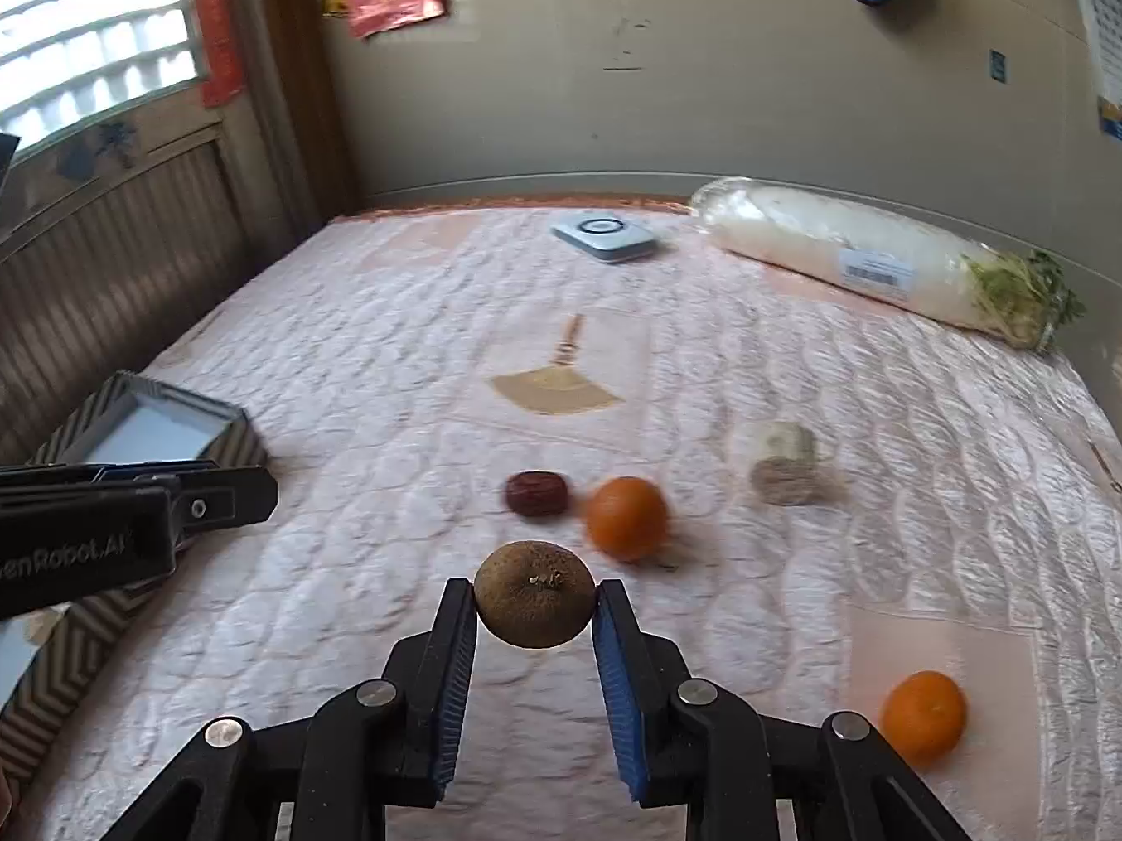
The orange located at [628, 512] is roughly 0.030 m across.
